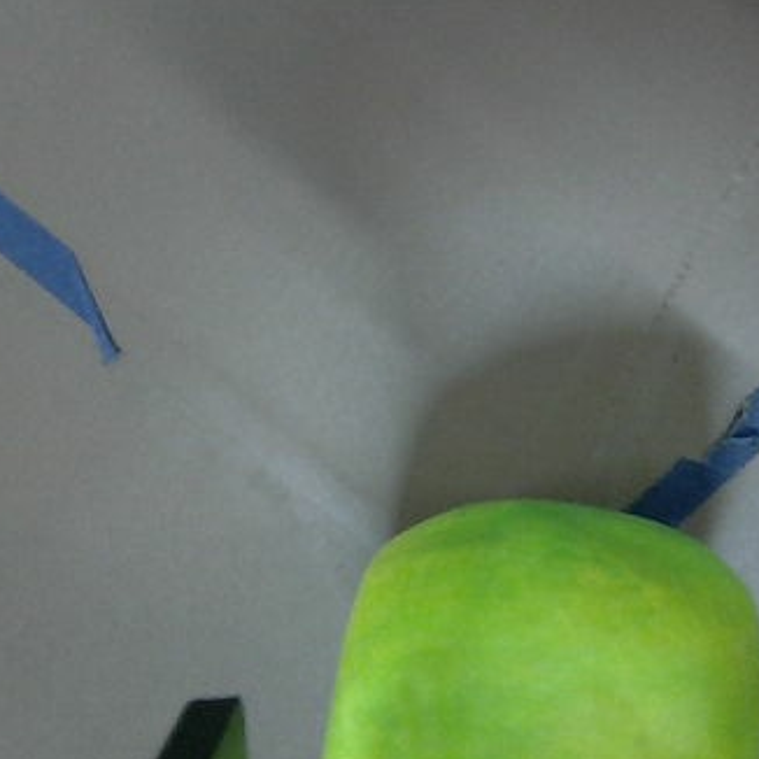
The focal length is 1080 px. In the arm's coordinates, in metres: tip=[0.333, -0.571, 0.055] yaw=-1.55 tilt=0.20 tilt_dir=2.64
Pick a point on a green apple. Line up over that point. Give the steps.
Green apple: at (548, 715)
Going straight down, the gripper lands at: (568, 715)
Error right in the image ≈ -0.002 m
Error up in the image ≈ 0.003 m
Image right, in the arm's axes = (cos(yaw), sin(yaw)) = (cos(-1.55), sin(-1.55)) = (0.021, -1.000)
Image up, in the arm's axes = (-sin(yaw), cos(yaw)) = (1.000, 0.021)
Move = error right * image right + error up * image up = -0.002 * (0.021, -1.000) + 0.003 * (1.000, 0.021) = (0.003, 0.002) m
Target = tip + move = (0.333, -0.571) + (0.003, 0.002) = (0.336, -0.569) m
Length of the move = sqrt(0.003^2 + 0.002^2) = 0.004 m
Lined up before moving (within 0.02 m)? 0.004 < 0.02, so yes
